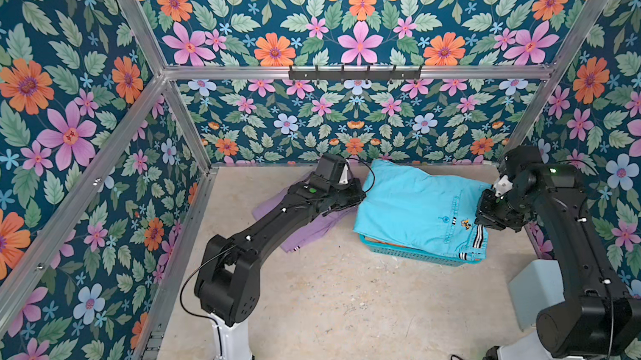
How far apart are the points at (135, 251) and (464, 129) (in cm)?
113.7
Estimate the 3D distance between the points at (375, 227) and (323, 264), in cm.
24.0
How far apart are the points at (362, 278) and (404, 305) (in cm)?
14.1
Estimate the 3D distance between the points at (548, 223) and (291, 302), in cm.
65.6
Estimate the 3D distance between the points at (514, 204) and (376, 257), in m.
0.45
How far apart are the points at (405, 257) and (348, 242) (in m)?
0.19
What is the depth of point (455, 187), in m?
0.83
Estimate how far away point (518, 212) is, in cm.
63.4
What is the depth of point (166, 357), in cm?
80.6
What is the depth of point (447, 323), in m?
0.85
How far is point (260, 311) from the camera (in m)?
0.87
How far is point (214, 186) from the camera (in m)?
1.17
